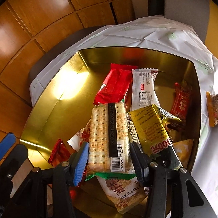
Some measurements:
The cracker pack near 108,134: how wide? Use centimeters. Around 4.4 centimeters.
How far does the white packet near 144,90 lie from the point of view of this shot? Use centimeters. Around 15.3 centimeters.
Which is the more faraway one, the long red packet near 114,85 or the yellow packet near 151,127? The long red packet.
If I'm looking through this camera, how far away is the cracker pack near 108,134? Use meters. Around 0.114 meters.
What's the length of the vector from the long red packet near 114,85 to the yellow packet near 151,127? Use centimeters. Around 10.7 centimeters.
